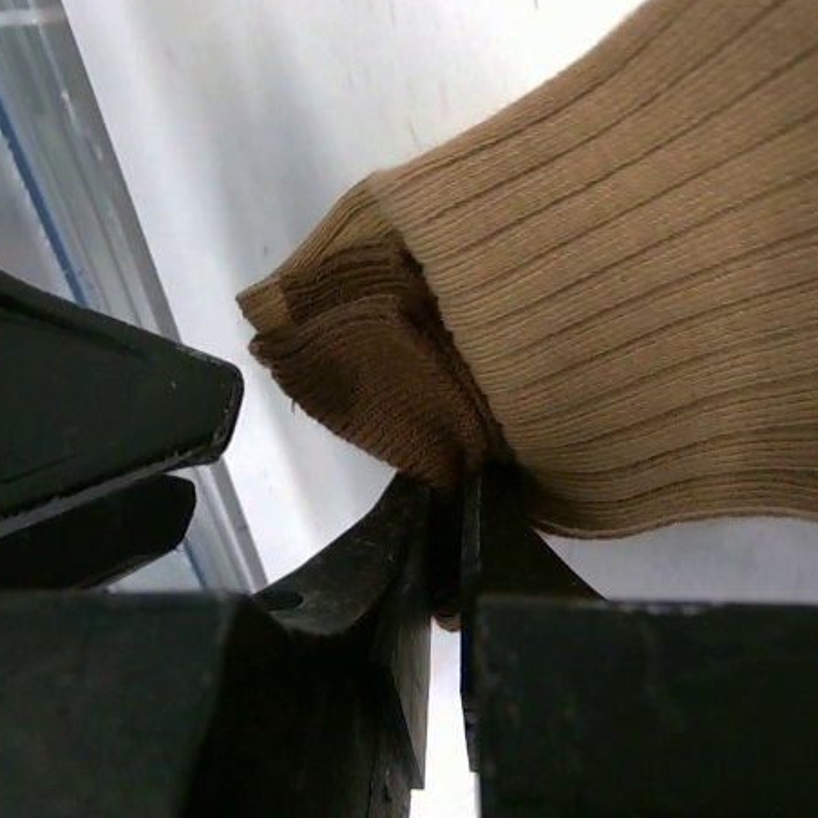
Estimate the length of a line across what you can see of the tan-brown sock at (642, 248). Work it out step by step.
Actual size ≈ 7.7 cm
Edges: (642, 8), (642, 531)
Size in pixels = 531 − 8 = 523 px
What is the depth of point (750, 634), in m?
0.033
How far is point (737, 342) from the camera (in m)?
0.091
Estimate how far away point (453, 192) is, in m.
0.101
